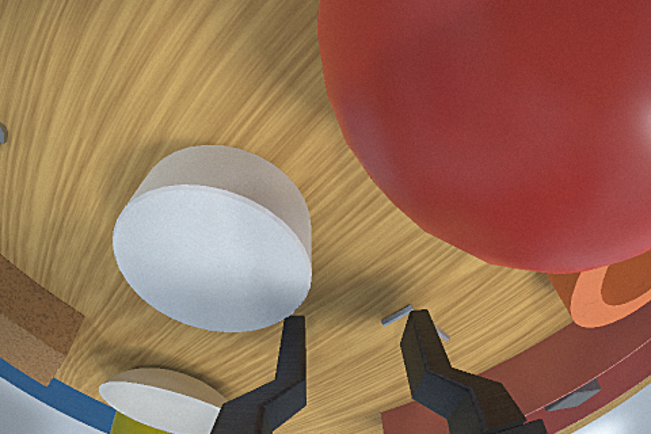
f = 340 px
the hex key @ 404,311 forward distance from tips along the approach axis = 1 centimeter
wrist image vertical delta from the gripper axis to the tray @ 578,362 = Down 5 centimeters
the tray left-right relation to gripper = Right
the hex key @ 404,311 left or right of hand = Right
finger-to-cylinder gap = 6 centimeters
the bowl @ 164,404 left/right of gripper = Left
offset from gripper axis to the spot at 308,427 = Left 2 centimeters, down 16 centimeters
